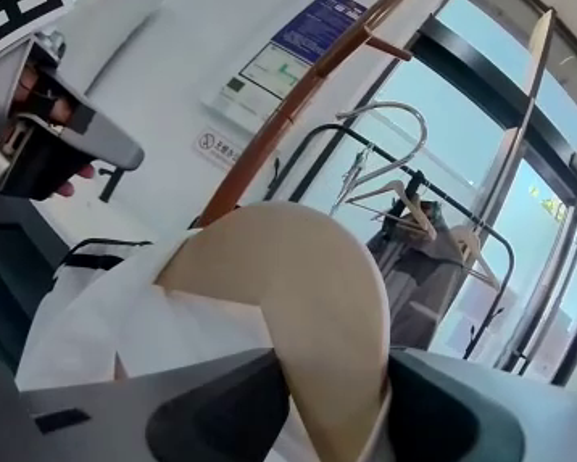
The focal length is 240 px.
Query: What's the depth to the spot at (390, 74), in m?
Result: Approximately 1.175m.
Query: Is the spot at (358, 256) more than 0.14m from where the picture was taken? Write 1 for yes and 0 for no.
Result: 0
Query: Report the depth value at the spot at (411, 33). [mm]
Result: I'd say 1019mm.
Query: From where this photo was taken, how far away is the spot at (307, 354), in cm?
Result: It's 8.7cm away.
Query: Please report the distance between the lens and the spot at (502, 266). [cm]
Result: 113.8cm or so.
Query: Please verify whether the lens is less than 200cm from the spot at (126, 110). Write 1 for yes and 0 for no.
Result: 1
